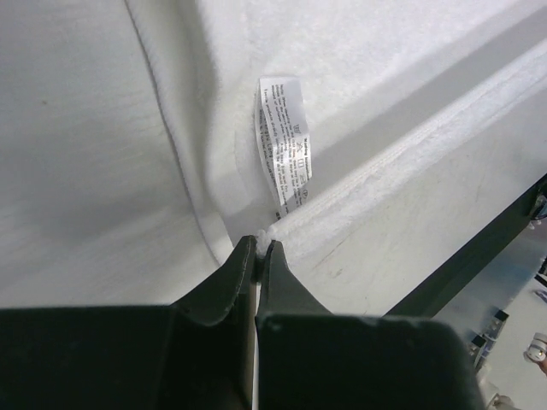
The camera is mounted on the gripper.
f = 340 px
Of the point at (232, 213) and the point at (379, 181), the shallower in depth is the point at (232, 213).
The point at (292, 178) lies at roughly 21 centimetres from the camera.
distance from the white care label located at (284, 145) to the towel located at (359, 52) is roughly 8 centimetres
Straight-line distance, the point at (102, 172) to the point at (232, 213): 8 centimetres.
